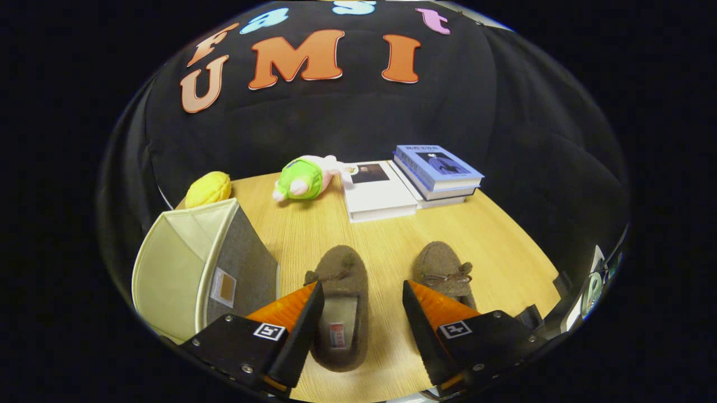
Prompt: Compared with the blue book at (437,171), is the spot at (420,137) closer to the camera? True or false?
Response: false

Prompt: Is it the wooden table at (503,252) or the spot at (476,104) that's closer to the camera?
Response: the wooden table at (503,252)

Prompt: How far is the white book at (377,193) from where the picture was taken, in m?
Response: 0.441 m

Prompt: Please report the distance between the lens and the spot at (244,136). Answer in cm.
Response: 56.7 cm

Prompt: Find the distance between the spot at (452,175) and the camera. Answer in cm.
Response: 39.3 cm

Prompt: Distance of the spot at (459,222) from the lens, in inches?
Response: 15.6 in

